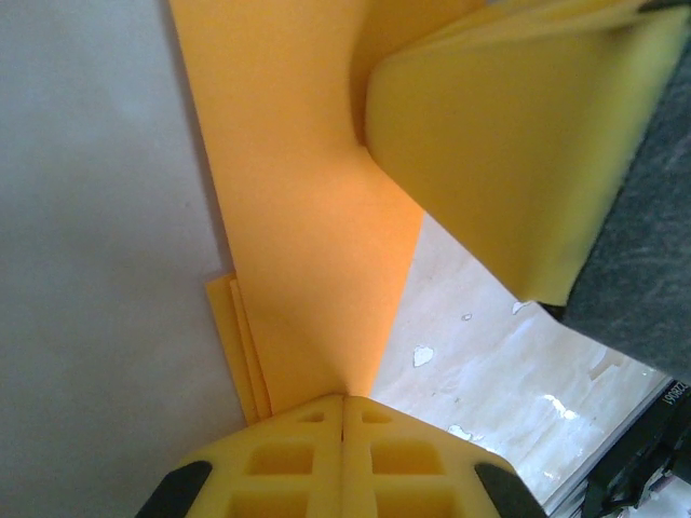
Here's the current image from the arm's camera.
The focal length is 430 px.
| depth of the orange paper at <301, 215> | 70 mm |
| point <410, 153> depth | 62 mm |
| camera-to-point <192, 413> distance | 73 mm |
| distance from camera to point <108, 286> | 58 mm |
